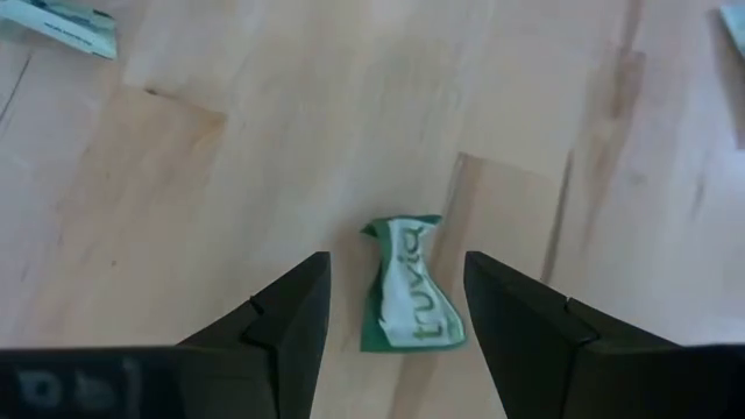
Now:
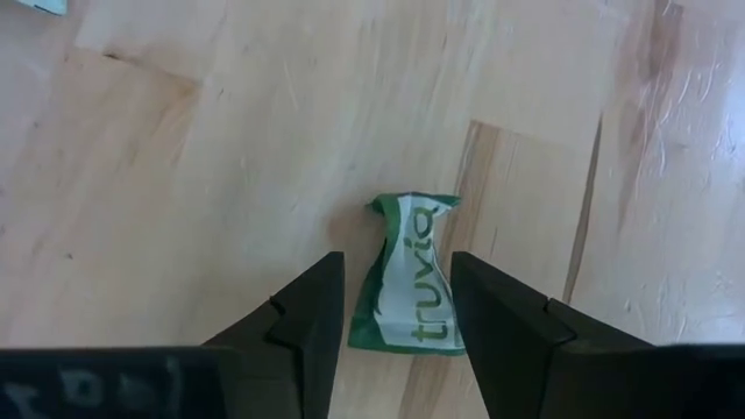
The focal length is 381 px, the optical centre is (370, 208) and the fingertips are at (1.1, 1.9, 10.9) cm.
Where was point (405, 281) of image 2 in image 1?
[402, 291]
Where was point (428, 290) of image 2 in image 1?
[422, 297]
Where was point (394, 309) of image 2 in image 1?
[395, 315]
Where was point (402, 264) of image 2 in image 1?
[397, 277]
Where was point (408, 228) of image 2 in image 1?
[399, 247]
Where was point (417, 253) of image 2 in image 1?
[409, 267]
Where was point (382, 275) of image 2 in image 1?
[382, 288]
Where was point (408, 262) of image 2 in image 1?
[402, 275]
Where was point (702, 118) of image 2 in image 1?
[659, 151]
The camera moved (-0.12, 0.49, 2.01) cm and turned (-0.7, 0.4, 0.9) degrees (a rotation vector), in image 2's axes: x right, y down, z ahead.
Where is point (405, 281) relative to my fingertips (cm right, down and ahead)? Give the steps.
In image 1: (402, 291)
Lens distortion: small
Corrected for the turn = (402, 291) rotated by (0.7, -0.4, -0.9) degrees = (401, 286)
Disparity in y = 286 − 281 = 5 px, too small to triangulate
Estimated depth ≈ 11.0 cm
Right of the camera = (x − centre x) × depth / focal length = (405 − 370) × 11.0 / 381 = 1.0 cm
Down from the camera = (y − centre y) × depth / focal length = (281 − 208) × 11.0 / 381 = 2.1 cm
Offset = (right, down, depth) − fingertips = (1.0, 2.1, 11.0) − (1.1, 1.9, 10.9) = (-0.1, 0.2, 0.1) cm
Between the fingers? yes
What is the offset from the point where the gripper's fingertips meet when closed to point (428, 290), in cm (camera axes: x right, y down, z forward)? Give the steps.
In image 1: (422, 297)
Lens distortion: small, but the point shifts too little to triangulate reliably
Estimated depth ≈ 11.0 cm
Right of the camera = (x − centre x) × depth / focal length = (428 − 370) × 11.0 / 381 = 1.7 cm
Down from the camera = (y − centre y) × depth / focal length = (290 − 208) × 11.0 / 381 = 2.4 cm
Offset = (right, down, depth) − fingertips = (1.7, 2.4, 11.0) − (1.1, 1.9, 10.9) = (0.6, 0.5, 0.1) cm
Between the fingers? yes
